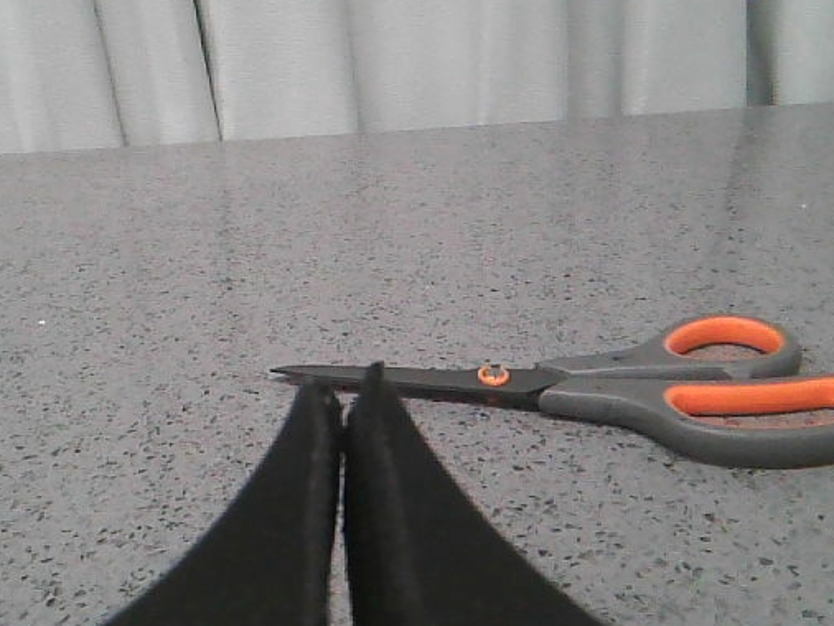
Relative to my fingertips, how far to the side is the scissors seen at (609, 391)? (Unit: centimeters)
right 8.9 cm
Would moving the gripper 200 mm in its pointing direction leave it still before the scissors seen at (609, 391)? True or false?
false
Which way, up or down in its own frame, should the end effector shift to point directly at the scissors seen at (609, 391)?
down
